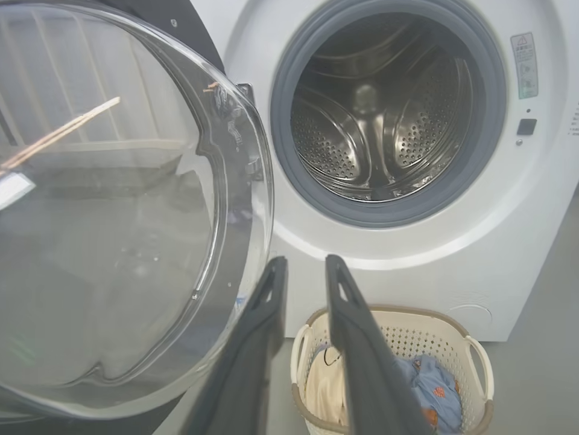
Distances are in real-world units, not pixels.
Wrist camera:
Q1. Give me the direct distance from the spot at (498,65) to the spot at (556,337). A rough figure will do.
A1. Measured in 3D, the distance from the spot at (498,65) to the spot at (556,337) is 23 in.

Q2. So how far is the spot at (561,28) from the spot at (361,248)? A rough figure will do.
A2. Measured point to point, the spot at (561,28) and the spot at (361,248) are 16 in apart.

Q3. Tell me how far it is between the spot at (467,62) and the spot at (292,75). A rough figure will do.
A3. Taking depth into account, the spot at (467,62) and the spot at (292,75) are 9 in apart.

